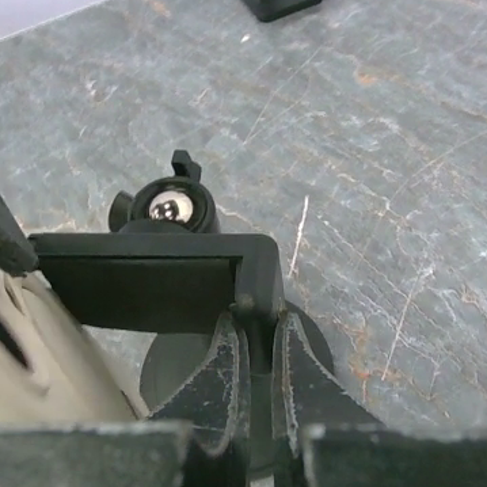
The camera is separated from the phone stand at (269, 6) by 493mm.
